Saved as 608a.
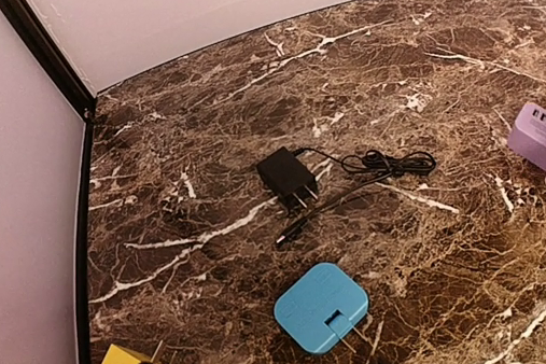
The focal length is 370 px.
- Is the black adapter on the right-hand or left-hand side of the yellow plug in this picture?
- Right.
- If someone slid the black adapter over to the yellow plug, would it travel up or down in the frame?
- Down.
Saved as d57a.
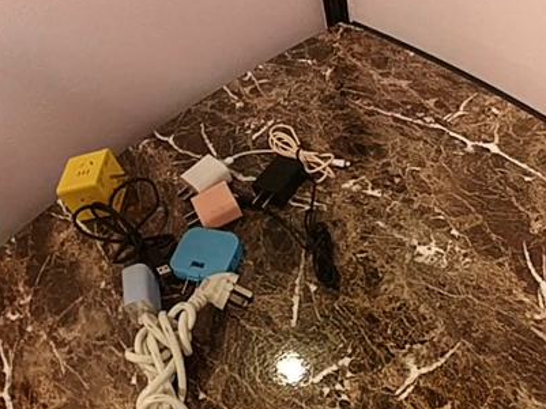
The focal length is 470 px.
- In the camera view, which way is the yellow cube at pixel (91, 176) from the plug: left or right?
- Left.
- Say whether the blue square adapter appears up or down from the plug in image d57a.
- Down.
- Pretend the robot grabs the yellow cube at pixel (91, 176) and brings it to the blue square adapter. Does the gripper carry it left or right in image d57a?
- Right.
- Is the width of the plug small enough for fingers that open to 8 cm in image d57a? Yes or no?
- Yes.
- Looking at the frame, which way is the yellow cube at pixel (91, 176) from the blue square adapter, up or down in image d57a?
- Up.
